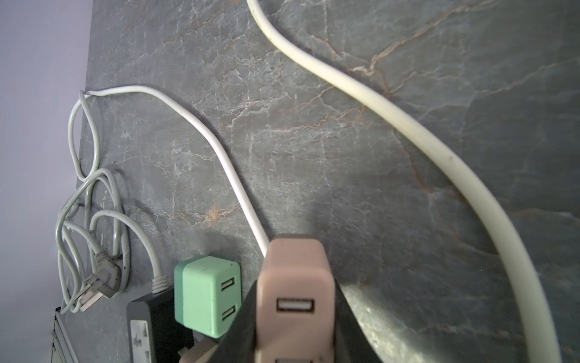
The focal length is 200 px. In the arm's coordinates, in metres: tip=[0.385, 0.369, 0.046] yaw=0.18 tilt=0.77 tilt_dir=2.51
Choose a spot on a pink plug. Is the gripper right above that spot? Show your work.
Pink plug: at (294, 301)
Spot straight below the gripper: (319, 268)
Offset right in the image: about 0.017 m (as if seen from straight overhead; perspective puts the point's pixel left of the landing spot)
Offset up in the image: about 0.009 m (as if seen from straight overhead; perspective puts the point's pixel below the landing spot)
Image right, in the arm's axes = (cos(yaw), sin(yaw)) = (cos(0.18), sin(0.18)) = (0.984, 0.179)
Image up, in the arm's axes = (-sin(yaw), cos(yaw)) = (-0.179, 0.984)
Move = offset right * image right + offset up * image up = 0.017 * (0.984, 0.179) + 0.009 * (-0.179, 0.984) = (0.015, 0.012) m
Target = tip + move = (0.385, 0.369) + (0.015, 0.012) = (0.400, 0.381) m
Length of the move = sqrt(0.015^2 + 0.012^2) = 0.019 m
Lined up (within 0.02 m)? 0.019 < 0.02, so yes
